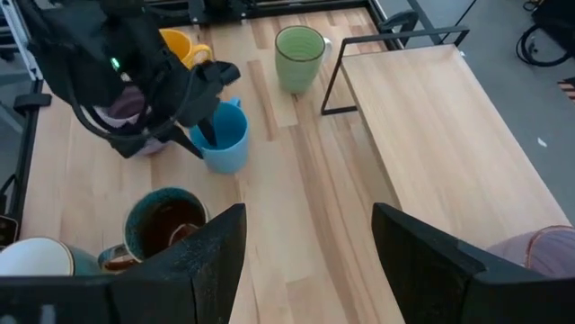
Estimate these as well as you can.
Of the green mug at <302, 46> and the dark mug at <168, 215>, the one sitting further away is the green mug.
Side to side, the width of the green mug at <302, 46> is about 8.8 cm.
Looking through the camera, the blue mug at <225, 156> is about 43.8 cm away.
